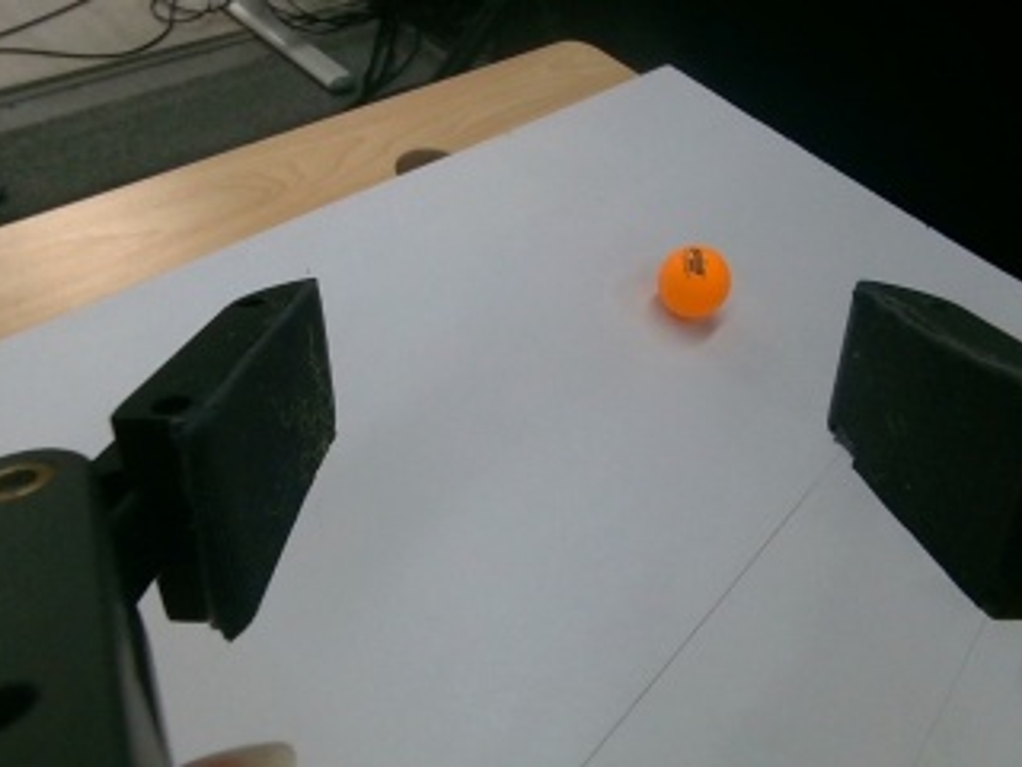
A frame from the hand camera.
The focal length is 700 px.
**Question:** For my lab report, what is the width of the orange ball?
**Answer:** 3.8cm.

